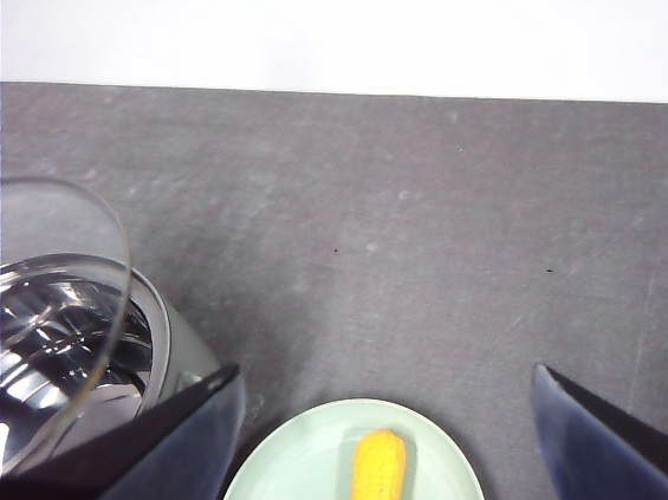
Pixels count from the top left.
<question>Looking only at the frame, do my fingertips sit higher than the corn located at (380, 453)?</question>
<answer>yes</answer>
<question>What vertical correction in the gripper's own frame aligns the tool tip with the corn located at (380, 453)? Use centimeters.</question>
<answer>19.3 cm down</answer>
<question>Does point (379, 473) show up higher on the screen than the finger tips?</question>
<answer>no</answer>
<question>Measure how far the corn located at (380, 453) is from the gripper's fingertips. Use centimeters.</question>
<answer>around 28.0 cm</answer>
